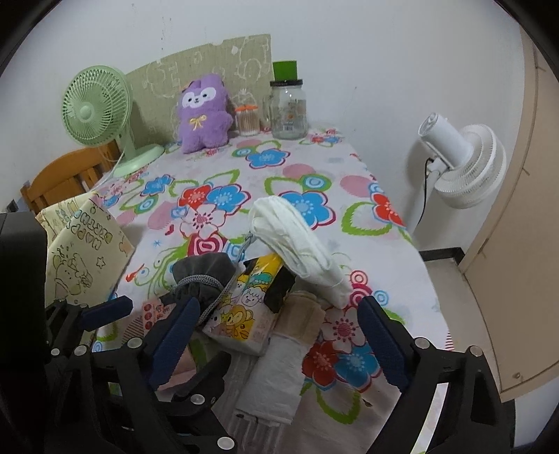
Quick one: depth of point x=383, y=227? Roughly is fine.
About 23 cm.
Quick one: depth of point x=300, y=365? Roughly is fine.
About 12 cm.
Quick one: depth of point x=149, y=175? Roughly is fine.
About 41 cm.
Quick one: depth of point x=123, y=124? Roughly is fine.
About 36 cm.
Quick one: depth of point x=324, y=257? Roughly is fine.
About 11 cm.
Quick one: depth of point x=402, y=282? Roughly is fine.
About 18 cm.
